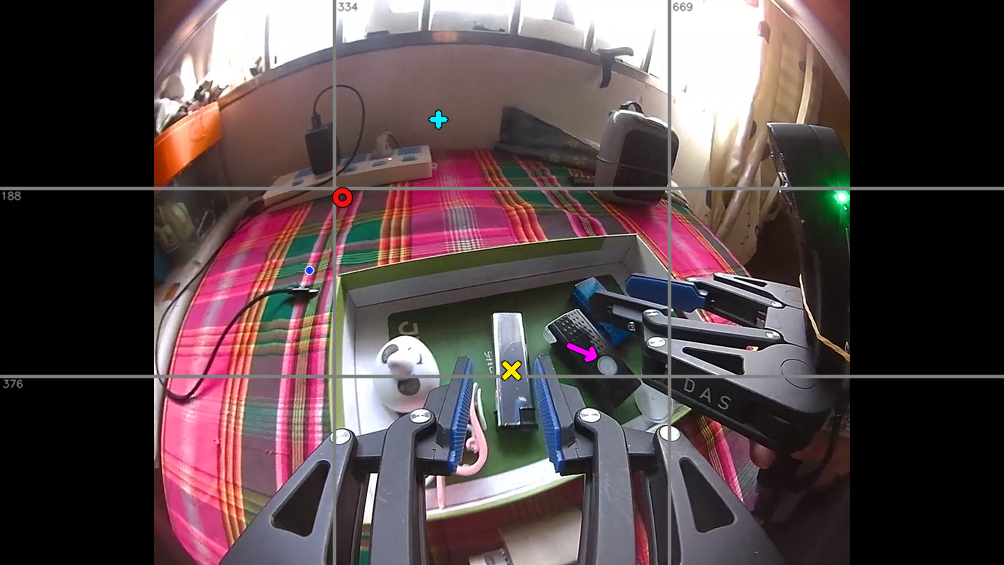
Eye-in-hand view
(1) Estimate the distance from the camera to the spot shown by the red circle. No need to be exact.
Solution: 29 cm.
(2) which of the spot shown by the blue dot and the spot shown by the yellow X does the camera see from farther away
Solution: The spot shown by the blue dot.
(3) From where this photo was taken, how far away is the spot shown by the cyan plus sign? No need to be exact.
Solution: 36 cm.
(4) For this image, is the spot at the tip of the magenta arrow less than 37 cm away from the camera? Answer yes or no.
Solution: Yes.
